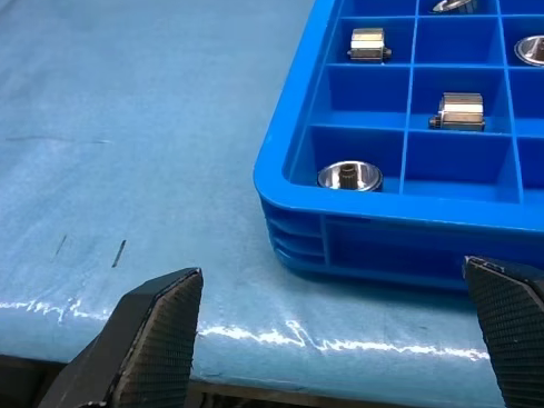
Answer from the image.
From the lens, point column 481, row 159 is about 22.3 cm away.
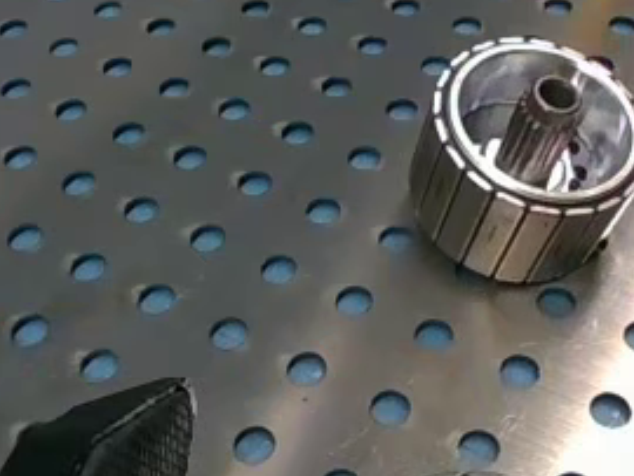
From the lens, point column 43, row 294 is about 16.9 cm away.
